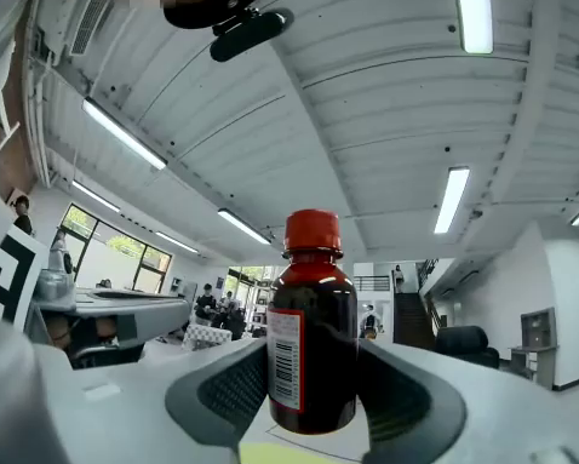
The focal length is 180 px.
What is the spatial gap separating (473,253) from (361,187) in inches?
112.52

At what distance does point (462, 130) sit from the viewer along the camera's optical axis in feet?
3.805

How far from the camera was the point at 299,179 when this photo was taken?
228.9cm

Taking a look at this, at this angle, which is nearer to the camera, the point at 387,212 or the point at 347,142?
the point at 347,142

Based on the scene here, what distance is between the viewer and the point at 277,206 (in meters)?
2.883

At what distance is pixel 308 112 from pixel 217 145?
3.797 feet

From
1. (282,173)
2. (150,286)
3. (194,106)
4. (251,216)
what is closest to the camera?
(194,106)

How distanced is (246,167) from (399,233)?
8.760ft

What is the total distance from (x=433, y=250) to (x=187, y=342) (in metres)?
4.997

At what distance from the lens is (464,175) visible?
3.819 ft

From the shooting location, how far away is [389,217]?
8.435 ft

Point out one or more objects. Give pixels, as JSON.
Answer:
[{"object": "red cap", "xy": [313, 232]}]

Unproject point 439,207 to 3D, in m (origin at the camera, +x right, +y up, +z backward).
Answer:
(2.098, 0.394, -2.092)

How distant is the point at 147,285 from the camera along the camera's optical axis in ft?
14.805

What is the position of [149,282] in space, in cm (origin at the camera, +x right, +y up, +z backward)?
(-406.7, -135.7, -458.5)

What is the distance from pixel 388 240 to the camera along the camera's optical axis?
3.171 m

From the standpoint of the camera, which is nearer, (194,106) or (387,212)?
(194,106)

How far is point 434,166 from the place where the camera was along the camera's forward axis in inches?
63.07
